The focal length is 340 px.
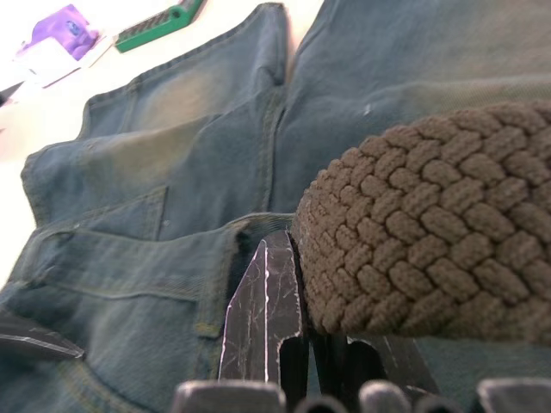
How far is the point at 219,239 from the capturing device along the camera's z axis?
0.571 feet

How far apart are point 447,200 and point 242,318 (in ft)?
0.136

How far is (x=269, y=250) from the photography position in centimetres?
7.6

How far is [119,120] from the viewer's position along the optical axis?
34.8 centimetres

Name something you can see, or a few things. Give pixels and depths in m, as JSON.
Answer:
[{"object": "braided belt", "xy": [430, 249], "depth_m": 0.052}]

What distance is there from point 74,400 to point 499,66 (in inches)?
10.79

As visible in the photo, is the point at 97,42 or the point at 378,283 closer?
the point at 378,283

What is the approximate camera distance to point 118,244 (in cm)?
23.1

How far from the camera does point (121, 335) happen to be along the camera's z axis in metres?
0.179

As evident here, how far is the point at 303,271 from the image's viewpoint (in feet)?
0.229

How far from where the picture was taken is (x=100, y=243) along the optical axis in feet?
0.790

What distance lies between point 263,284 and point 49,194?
0.321 m

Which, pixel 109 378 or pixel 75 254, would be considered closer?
pixel 109 378

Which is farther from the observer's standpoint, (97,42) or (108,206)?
(97,42)

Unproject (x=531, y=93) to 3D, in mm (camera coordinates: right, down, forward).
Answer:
(116, -52, 151)

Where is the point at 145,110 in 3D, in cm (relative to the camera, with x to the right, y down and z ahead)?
(-13.1, -9.7, 33.5)

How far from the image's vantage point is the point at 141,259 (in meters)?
0.209
